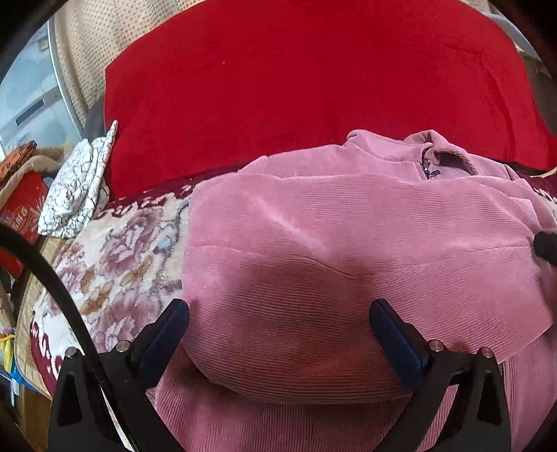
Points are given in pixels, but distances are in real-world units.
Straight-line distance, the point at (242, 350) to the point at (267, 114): 0.33 m.
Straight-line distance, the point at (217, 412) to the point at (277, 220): 0.13 m.
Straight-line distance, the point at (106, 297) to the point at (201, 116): 0.33 m.
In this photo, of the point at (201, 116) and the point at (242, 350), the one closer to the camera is the point at (242, 350).
